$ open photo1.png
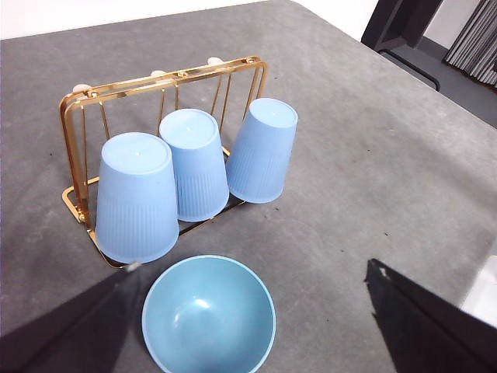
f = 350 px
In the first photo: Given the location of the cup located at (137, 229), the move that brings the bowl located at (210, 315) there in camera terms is 6.1 cm left, 9.4 cm up and 4.5 cm back.
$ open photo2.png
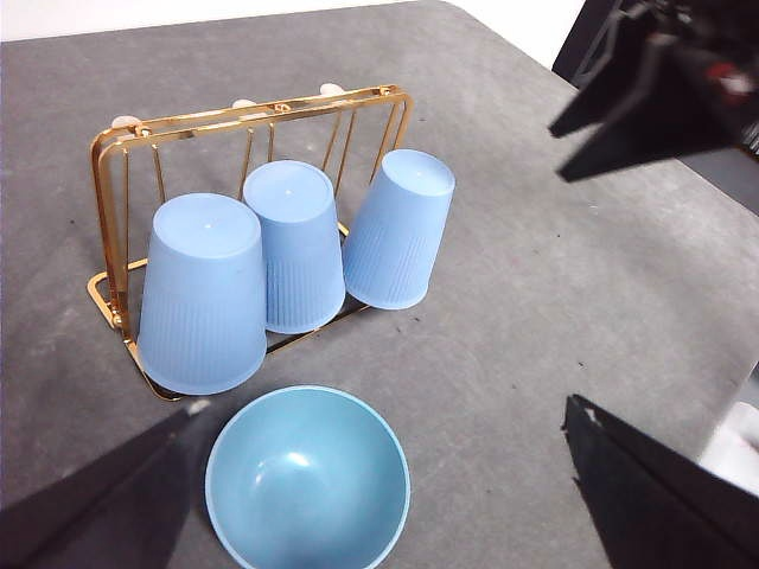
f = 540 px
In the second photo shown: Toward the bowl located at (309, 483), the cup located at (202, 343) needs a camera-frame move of 5.8 cm right, 9.9 cm down and 4.3 cm forward.
